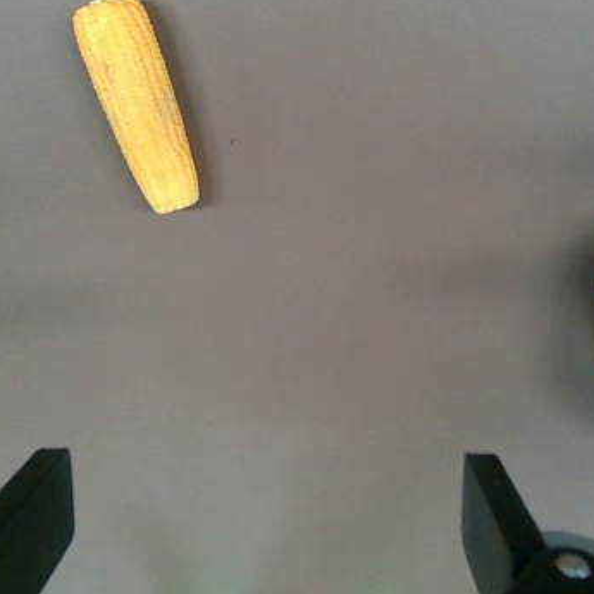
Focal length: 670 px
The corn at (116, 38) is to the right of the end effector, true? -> Nope
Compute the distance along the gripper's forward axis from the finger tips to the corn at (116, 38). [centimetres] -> Around 29.6 cm
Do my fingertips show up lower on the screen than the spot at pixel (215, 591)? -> Nope
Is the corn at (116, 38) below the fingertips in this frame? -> Nope
